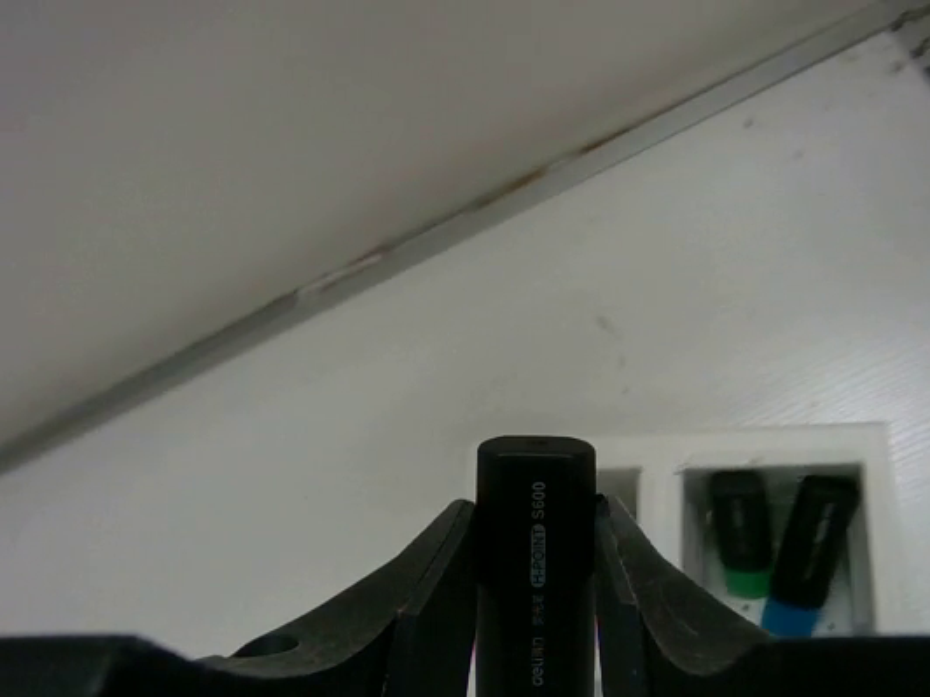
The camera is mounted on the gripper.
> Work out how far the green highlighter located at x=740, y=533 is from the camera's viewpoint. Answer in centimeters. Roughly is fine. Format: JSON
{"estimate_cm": 30}
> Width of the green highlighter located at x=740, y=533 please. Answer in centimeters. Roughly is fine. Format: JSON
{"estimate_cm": 2}
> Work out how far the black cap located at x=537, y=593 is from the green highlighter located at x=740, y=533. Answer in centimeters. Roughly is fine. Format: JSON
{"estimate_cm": 18}
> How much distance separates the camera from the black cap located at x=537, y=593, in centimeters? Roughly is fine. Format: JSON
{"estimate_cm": 14}
